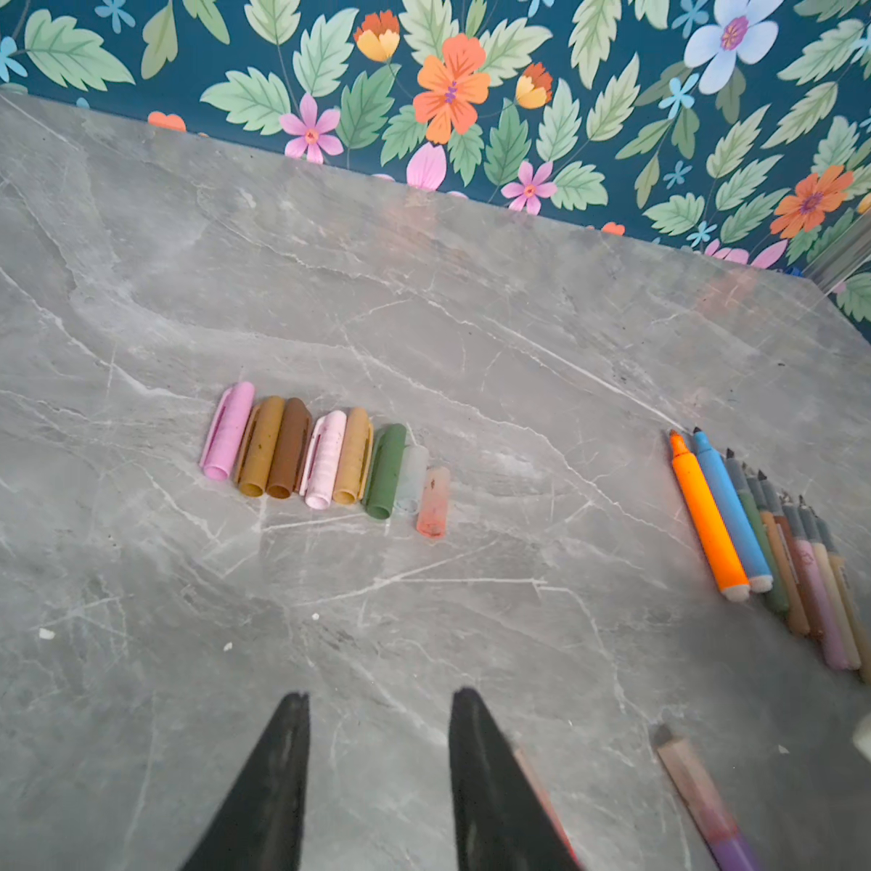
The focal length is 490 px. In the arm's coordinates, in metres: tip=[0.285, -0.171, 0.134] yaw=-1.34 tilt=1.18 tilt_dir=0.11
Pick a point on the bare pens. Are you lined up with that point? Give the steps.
Bare pens: pixel (777, 541)
Where the gripper would land if it went straight down: (286, 798)
Offset right in the picture ≈ 0.316 m
Offset up in the picture ≈ 0.141 m
Picture right, in the arm's axes = (cos(yaw), sin(yaw)) = (cos(-1.34), sin(-1.34)) = (0.229, -0.973)
Picture up, in the arm's axes = (-sin(yaw), cos(yaw)) = (0.973, 0.229)
Move = offset right · picture right + offset up · picture up = 0.316 · (0.229, -0.973) + 0.141 · (0.973, 0.229) = (0.210, -0.275) m
New position = tip + move = (0.285, -0.171) + (0.210, -0.275) = (0.495, -0.446) m
Distance to move = √(0.210² + (-0.275)²) = 0.346 m
Lined up (within 0.02 m)? 0.346 ≥ 0.02, so no
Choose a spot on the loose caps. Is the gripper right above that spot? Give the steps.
Loose caps: pixel (326, 451)
Where the gripper would land if it went straight down: (286, 798)
Offset right in the picture ≈ 0.001 m
Offset up in the picture ≈ 0.146 m
Picture right, in the arm's axes = (cos(yaw), sin(yaw)) = (cos(-1.34), sin(-1.34)) = (0.229, -0.973)
Picture up, in the arm's axes = (-sin(yaw), cos(yaw)) = (0.973, 0.229)
Move = offset right · picture right + offset up · picture up = 0.001 · (0.229, -0.973) + 0.146 · (0.973, 0.229) = (0.142, 0.032) m
New position = tip + move = (0.285, -0.171) + (0.142, 0.032) = (0.427, -0.139) m
Distance to move = √(0.142² + 0.032²) = 0.146 m
Lined up (within 0.02 m)? 0.146 ≥ 0.02, so no
